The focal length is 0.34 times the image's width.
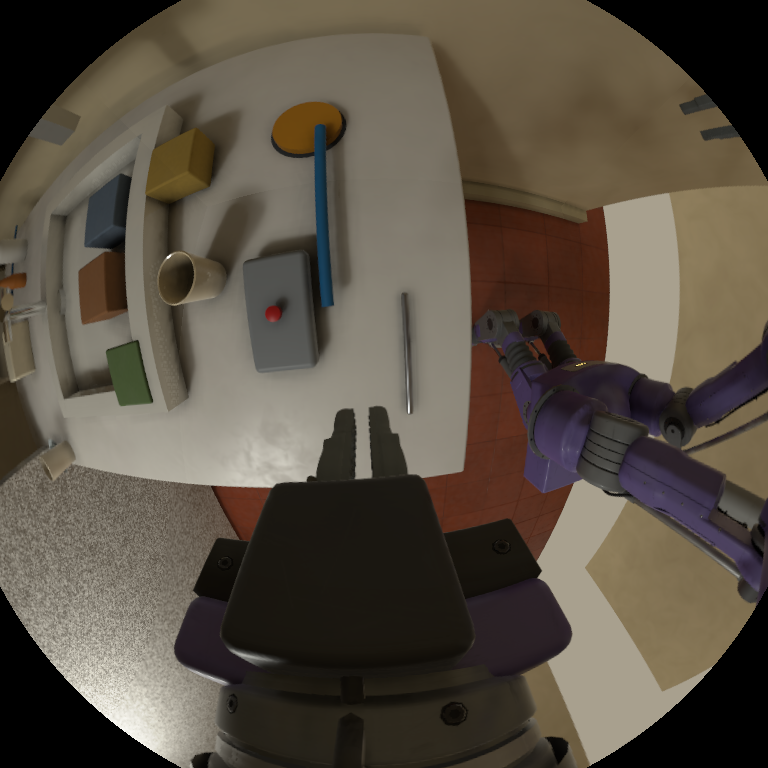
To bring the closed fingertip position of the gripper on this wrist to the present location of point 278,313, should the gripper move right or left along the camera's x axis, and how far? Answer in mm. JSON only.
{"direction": "left", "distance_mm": 99}

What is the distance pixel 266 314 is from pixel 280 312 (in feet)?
0.053

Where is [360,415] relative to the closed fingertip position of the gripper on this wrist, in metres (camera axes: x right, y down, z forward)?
(-0.018, 0.020, 0.185)

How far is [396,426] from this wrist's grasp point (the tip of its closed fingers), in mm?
200

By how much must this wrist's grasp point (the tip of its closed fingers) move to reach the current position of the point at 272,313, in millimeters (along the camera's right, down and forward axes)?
(-106, -98, 90)

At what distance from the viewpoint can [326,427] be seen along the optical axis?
0.353 metres

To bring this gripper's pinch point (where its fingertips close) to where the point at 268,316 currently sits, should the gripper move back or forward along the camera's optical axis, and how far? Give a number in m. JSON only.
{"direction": "forward", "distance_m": 0.091}

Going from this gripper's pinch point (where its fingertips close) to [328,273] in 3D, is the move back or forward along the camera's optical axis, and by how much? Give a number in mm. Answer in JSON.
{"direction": "forward", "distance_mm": 95}

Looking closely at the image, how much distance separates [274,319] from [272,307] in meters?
0.013

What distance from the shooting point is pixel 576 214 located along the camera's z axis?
0.974 metres

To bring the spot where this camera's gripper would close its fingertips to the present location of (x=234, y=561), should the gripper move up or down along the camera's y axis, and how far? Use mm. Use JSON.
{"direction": "down", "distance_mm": 21}

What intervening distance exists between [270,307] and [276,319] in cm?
1.5

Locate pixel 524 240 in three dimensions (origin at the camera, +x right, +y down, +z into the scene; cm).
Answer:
(73.9, -75.5, 109.5)

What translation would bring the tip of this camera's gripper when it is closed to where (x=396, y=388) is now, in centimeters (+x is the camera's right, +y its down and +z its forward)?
(3.0, -1.7, 17.7)

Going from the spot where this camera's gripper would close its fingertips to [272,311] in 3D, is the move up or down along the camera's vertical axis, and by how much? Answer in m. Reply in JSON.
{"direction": "up", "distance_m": 0.100}

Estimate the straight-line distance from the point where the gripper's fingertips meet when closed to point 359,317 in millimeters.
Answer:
178

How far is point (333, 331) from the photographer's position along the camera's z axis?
1.027 ft

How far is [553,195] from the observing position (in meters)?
0.898

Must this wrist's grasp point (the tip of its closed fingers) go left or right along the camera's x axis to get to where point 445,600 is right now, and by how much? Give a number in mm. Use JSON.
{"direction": "right", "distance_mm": 21}

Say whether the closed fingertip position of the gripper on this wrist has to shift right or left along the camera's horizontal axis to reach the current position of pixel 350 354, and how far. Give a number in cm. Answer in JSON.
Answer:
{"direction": "left", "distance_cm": 2.8}
